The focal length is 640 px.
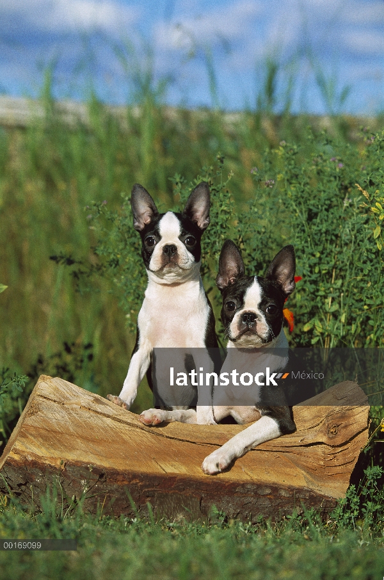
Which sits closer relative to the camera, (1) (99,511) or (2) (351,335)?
(1) (99,511)

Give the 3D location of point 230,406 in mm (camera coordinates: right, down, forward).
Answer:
(254, 775, 4238)

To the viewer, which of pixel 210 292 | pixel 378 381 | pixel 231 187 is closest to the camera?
pixel 378 381

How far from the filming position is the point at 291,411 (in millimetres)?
4117

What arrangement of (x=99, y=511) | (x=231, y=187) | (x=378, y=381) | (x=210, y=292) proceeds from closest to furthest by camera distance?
(x=99, y=511), (x=378, y=381), (x=210, y=292), (x=231, y=187)

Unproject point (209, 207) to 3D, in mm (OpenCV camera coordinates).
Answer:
(126, -588, 4539)

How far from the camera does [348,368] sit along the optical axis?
5.07m

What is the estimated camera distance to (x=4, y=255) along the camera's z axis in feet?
28.0

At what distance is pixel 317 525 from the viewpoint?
3.87m

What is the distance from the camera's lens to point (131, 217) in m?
5.27

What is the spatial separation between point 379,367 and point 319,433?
1.14 metres

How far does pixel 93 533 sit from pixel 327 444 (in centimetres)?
157

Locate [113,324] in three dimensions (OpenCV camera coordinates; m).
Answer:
(-0.93, 0.41, 7.55)

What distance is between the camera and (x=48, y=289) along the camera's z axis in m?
8.06

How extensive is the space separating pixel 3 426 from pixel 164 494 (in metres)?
2.00

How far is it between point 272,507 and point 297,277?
174 cm

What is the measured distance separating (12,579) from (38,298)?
5683 millimetres

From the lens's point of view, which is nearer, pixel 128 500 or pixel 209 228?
pixel 128 500

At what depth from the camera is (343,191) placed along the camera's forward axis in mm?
5355

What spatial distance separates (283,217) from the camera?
534 centimetres

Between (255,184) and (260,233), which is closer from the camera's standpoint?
(260,233)

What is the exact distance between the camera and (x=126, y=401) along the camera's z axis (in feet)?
13.5

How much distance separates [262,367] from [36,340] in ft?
13.6
